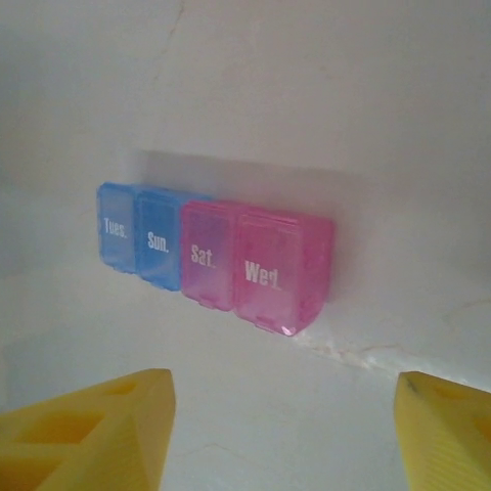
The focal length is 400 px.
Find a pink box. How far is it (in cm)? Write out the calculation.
Pixel: (282, 263)
Edges: (275, 332), (287, 211)
Size in the image = √((287 - 275)² + (332 - 211)²) = 122 px
Real size ≈ 4.1 cm
Distance = focal length · real size / size in the image = 400 · 4.1 / 122 = 13.4 cm
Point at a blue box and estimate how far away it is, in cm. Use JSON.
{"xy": [160, 205], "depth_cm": 16.1}
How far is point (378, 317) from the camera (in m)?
0.139
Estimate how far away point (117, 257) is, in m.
0.185
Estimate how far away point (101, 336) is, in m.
0.253
